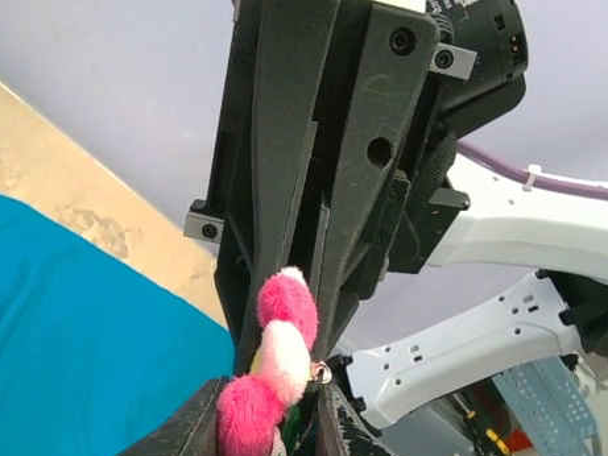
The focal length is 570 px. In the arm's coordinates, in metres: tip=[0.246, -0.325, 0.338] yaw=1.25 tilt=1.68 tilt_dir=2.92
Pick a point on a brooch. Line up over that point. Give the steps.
Brooch: pixel (269, 388)
Where the gripper would land: below the picture
Error right in the picture: about -0.013 m
Error up in the picture: about -0.016 m (as if seen from straight overhead; perspective puts the point's pixel above the landing spot)
Picture right, in the arm's axes = (cos(yaw), sin(yaw)) = (cos(1.25), sin(1.25)) = (0.315, 0.949)
Picture up, in the arm's axes = (-sin(yaw), cos(yaw)) = (-0.949, 0.315)
Move = error right * picture right + error up * picture up = -0.013 * (0.315, 0.949) + (-0.016) * (-0.949, 0.315) = (0.011, -0.017) m
Goal = tip + move = (0.246, -0.325) + (0.011, -0.017) = (0.257, -0.342) m
Distance to move = sqrt(0.011^2 + (-0.017)^2) = 0.02025 m
Lined up to begin with (within 0.02 m)? 0.02025 >= 0.02, so no
